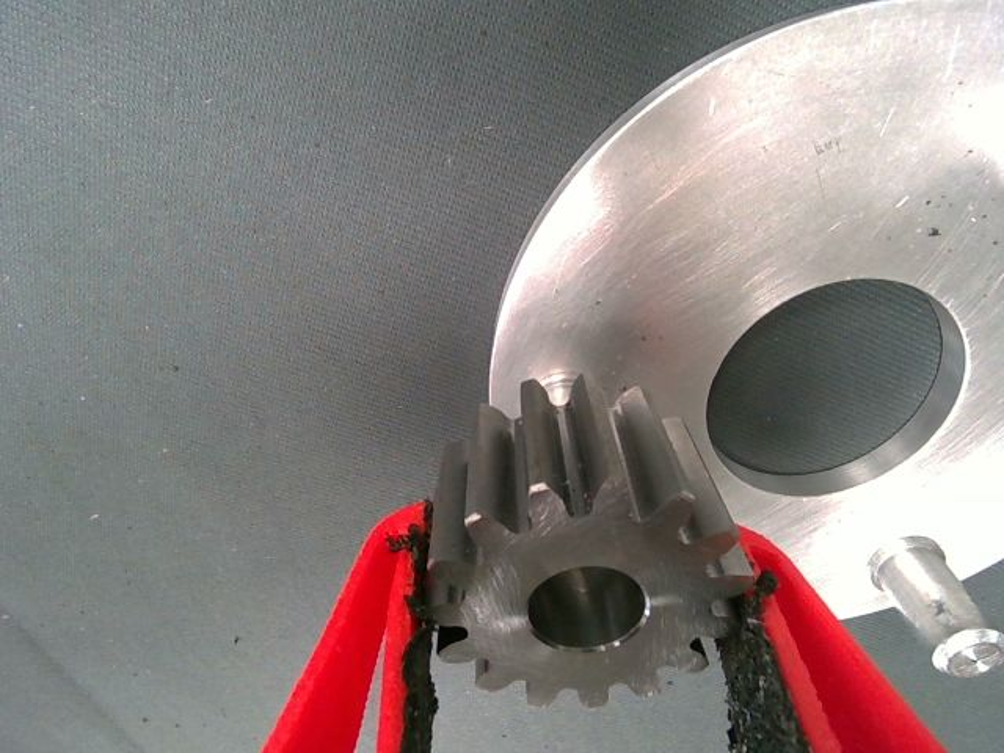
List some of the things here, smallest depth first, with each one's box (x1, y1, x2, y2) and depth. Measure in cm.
1. metal ring plate: [491, 0, 1004, 618]; 9.5 cm
2. metal pin: [869, 537, 1004, 678]; 12.8 cm

